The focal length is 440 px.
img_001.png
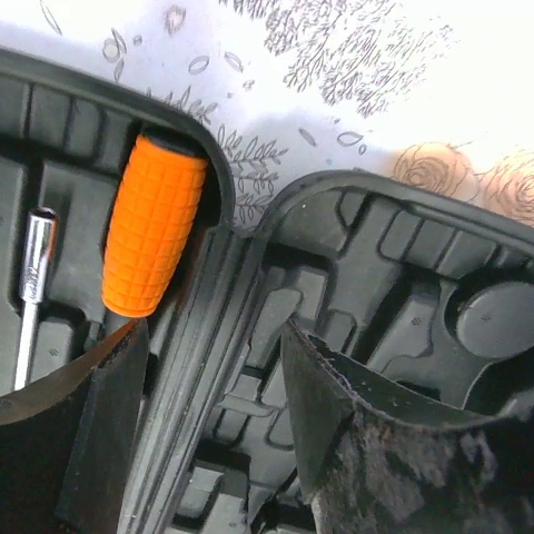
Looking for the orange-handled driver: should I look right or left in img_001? left
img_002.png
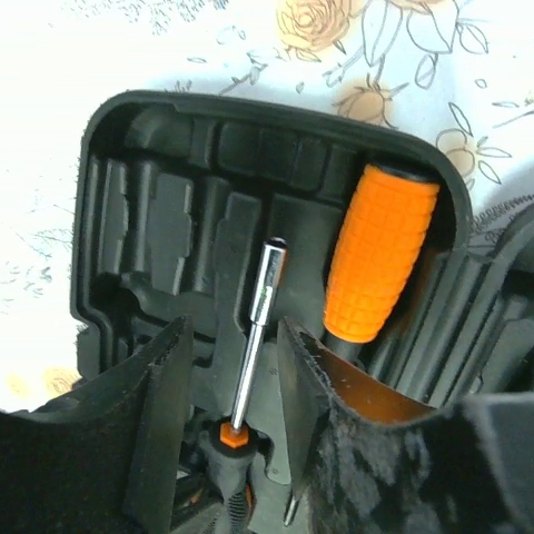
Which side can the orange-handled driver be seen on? right
